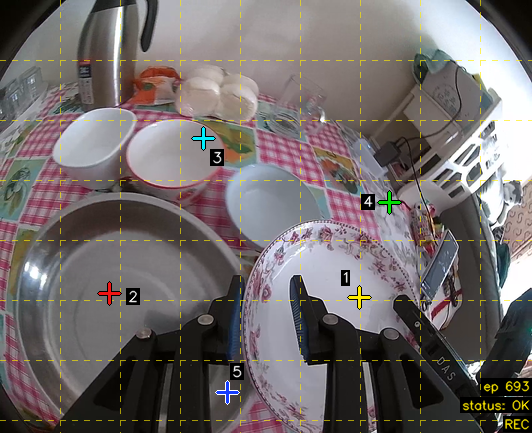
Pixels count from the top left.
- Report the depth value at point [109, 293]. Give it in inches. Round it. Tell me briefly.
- The z-distance from the camera to point [109, 293] is 5 inches.
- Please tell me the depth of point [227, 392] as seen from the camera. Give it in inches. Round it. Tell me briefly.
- The range from the camera to point [227, 392] is 5 inches.
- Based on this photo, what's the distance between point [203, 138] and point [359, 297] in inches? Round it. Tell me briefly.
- Point [203, 138] and point [359, 297] sit about 10 inches from each other.
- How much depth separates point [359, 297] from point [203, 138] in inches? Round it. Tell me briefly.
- Point [203, 138] sits deeper in the scene than point [359, 297], by 2 inches.
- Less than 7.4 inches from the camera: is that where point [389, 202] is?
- no
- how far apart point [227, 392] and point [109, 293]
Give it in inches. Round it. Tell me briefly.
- distance from point [227, 392] to point [109, 293] is roughly 5 inches
